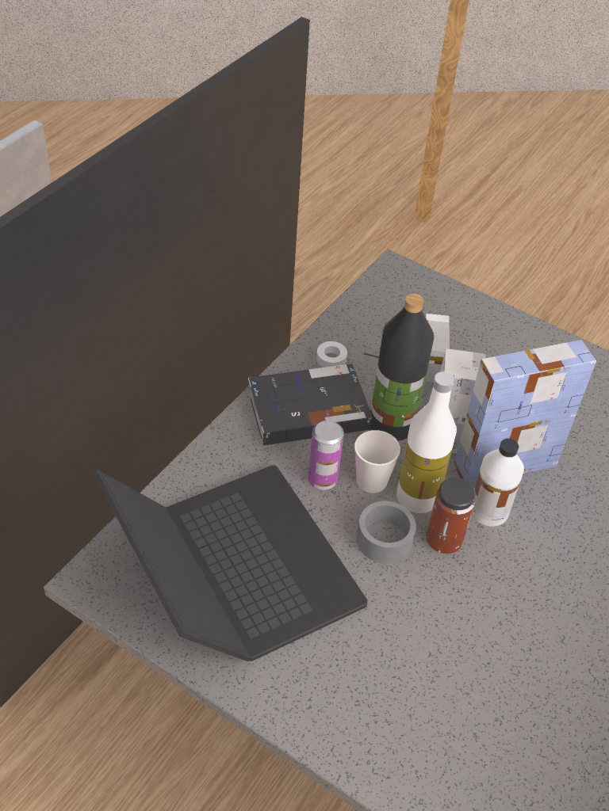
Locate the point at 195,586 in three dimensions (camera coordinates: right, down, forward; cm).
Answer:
(-16.9, 28.1, 158.4)

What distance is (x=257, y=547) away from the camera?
1.70 metres

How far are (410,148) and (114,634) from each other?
2656 millimetres

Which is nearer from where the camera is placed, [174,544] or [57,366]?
[174,544]

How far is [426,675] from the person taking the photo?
157.7 cm

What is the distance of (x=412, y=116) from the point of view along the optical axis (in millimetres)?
3947

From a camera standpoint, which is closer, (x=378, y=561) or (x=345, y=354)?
(x=378, y=561)

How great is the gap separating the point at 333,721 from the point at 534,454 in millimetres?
609

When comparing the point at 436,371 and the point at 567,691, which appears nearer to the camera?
the point at 567,691

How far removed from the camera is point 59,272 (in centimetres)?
171.5

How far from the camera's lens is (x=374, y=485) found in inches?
70.40

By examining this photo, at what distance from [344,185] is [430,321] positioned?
68.74 inches

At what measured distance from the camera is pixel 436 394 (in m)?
1.60

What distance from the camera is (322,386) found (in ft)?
6.32

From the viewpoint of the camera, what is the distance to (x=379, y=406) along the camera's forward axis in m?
1.85

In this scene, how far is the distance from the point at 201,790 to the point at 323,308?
5.054ft

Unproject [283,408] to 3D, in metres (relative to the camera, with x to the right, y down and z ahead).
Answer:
(-0.039, 0.005, 1.885)
